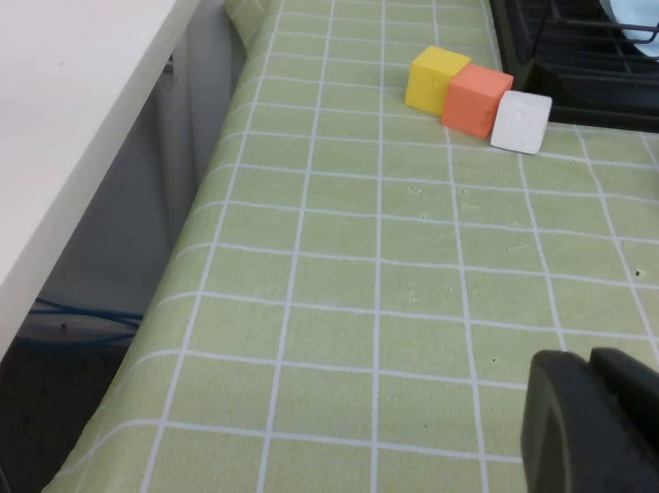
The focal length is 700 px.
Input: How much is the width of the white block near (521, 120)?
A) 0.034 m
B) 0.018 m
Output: A
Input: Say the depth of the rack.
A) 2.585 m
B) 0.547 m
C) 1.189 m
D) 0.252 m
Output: B
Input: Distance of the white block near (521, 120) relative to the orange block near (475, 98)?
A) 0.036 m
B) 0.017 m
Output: A
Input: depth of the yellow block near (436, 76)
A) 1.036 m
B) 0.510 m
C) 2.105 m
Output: B
